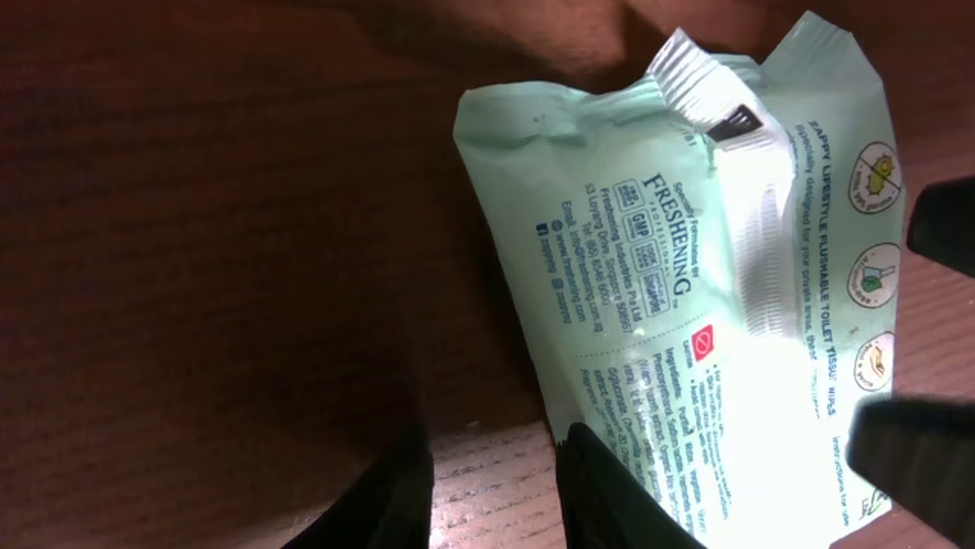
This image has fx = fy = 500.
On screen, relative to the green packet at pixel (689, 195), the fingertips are lower.
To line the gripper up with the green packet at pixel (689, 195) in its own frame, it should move 36 mm to the right and 46 mm up.
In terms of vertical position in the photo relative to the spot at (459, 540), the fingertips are further up.
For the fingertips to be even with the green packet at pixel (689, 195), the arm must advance 15 mm.
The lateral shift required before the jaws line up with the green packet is 36 mm to the right.
